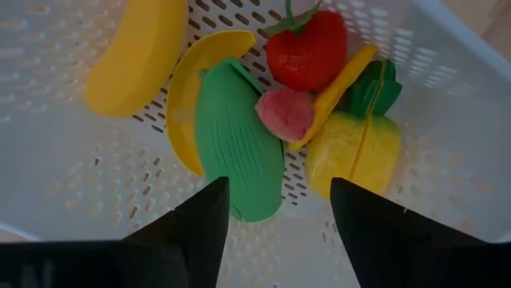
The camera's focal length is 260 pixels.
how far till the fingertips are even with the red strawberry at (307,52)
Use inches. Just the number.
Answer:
1.3
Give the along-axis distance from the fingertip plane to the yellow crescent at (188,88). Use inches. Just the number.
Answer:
2.0
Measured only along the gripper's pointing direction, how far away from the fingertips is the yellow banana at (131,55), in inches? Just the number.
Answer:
1.3
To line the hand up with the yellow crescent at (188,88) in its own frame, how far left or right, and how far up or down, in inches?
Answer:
1.9 left / 1.4 up
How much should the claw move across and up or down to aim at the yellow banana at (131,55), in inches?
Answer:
2.8 left / 2.1 up
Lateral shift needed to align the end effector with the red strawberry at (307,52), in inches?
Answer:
0.5 right
